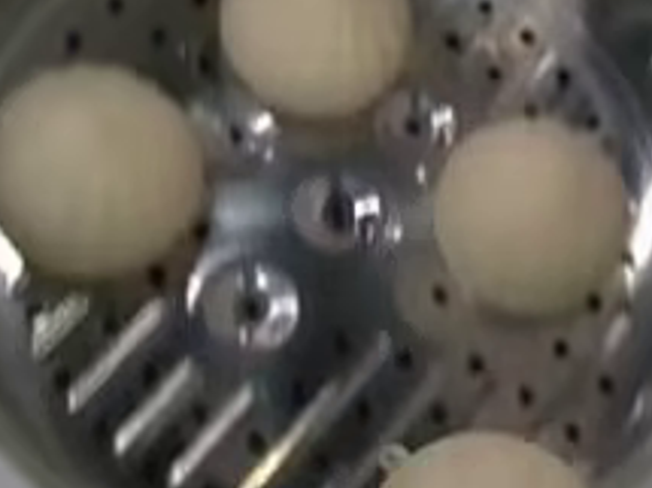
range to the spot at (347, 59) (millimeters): 386
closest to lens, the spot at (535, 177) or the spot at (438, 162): spot at (535, 177)
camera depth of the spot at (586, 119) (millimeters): 408
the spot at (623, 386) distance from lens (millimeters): 377
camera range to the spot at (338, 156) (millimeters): 408
